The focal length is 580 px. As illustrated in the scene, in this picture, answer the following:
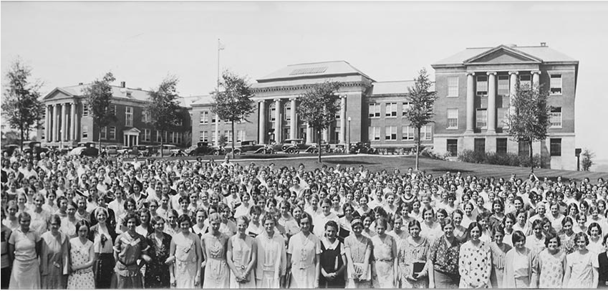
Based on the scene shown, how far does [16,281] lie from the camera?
10.6 metres

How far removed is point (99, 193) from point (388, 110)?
49.9 meters

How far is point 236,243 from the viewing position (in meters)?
10.5

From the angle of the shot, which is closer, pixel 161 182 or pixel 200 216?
pixel 200 216

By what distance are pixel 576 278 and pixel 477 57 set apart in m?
44.5

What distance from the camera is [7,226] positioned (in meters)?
10.9

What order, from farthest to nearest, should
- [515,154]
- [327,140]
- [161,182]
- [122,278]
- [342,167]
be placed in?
[327,140] → [515,154] → [342,167] → [161,182] → [122,278]

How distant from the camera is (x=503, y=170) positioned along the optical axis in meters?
36.9

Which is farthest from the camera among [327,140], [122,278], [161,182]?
[327,140]

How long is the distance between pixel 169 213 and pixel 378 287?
13.7ft

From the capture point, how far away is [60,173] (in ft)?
51.9

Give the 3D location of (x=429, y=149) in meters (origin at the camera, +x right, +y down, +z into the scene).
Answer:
(12.43, 0.39, 57.44)

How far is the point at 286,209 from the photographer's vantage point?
12.3 m

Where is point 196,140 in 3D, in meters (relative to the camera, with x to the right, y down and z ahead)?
(-11.73, -0.59, 63.25)

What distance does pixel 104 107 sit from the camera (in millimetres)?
34938

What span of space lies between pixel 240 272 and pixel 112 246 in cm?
239

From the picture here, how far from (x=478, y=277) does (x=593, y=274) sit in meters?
2.46

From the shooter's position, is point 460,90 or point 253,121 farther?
point 253,121

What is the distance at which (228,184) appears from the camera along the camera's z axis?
16.3 m

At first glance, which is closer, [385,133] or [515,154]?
[515,154]

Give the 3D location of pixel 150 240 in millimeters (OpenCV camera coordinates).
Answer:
(-2771, 1708, 10422)

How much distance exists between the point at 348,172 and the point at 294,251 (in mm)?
12920

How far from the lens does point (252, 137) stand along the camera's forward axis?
65688mm
